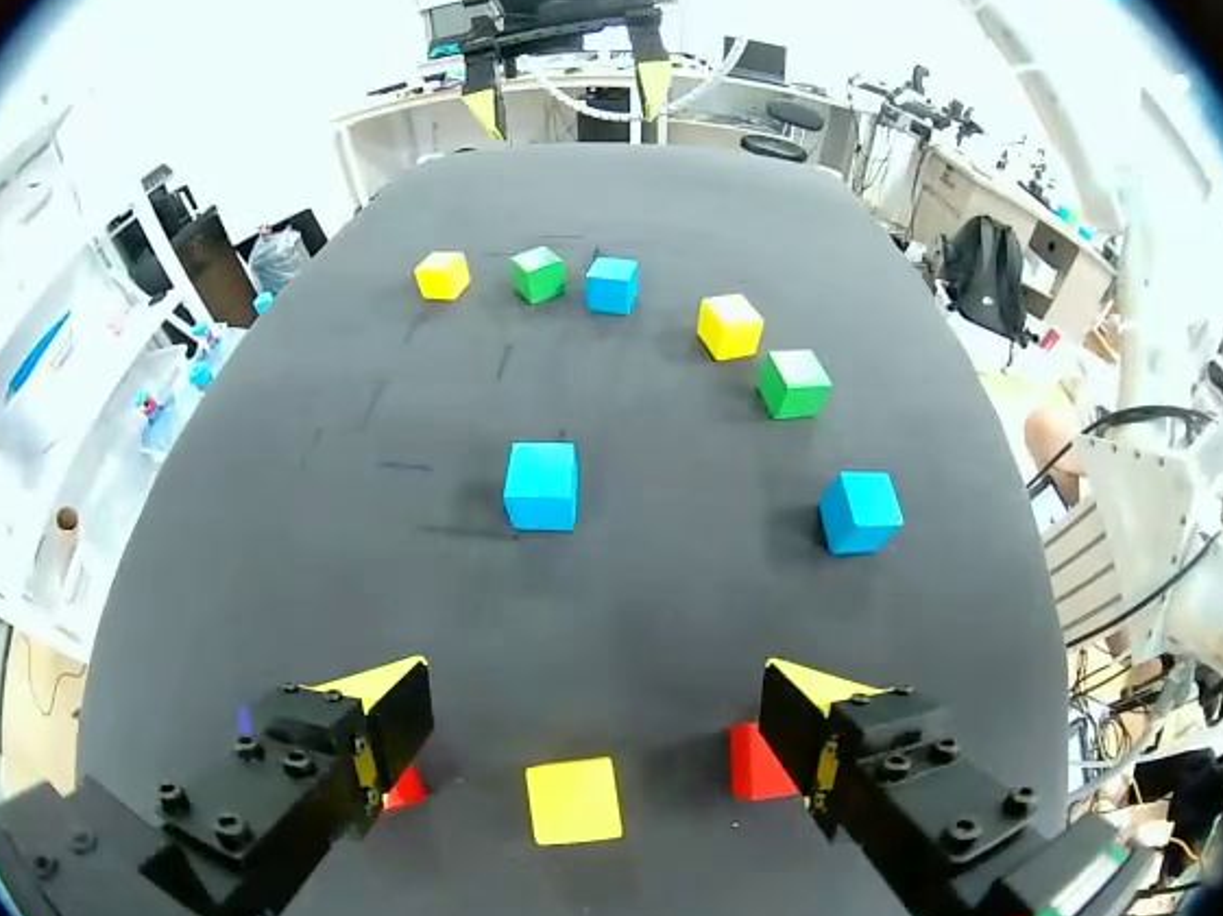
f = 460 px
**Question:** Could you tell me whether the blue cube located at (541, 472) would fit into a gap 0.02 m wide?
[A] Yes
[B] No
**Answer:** [B] No

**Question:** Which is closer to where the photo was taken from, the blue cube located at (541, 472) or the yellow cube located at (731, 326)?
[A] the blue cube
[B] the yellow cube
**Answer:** [A] the blue cube

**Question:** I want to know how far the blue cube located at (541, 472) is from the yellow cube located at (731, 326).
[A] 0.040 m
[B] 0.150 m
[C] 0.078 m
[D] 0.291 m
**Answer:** [B] 0.150 m

